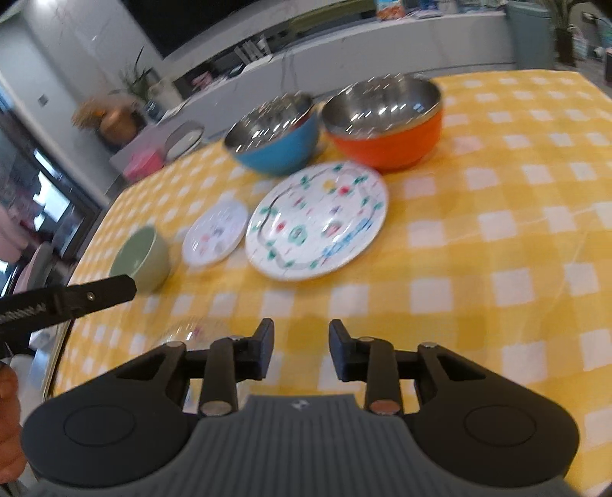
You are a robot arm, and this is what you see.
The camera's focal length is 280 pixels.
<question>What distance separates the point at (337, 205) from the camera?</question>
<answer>The depth is 27.7 cm.</answer>
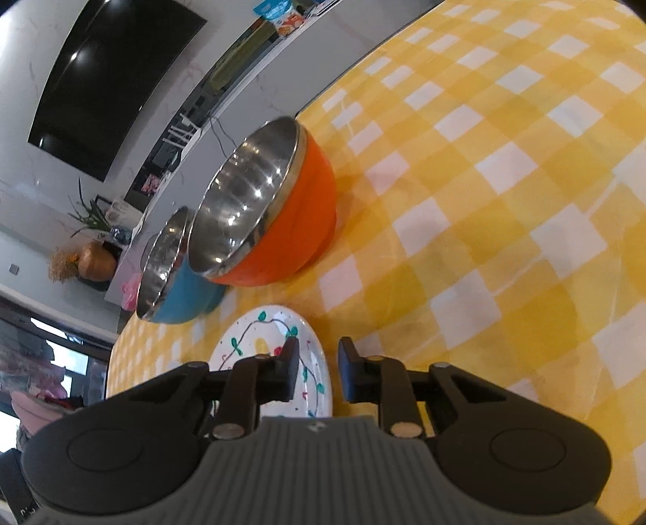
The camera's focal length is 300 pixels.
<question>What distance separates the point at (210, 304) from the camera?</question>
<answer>The depth is 31.4 cm.</answer>
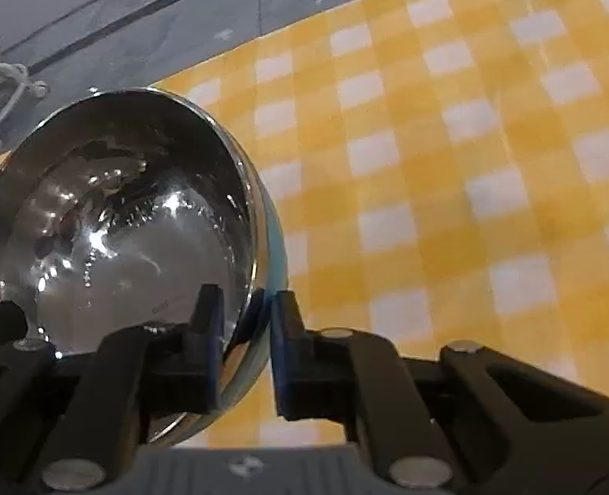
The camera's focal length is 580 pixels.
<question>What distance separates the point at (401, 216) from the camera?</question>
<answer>The depth is 29.4 cm.</answer>
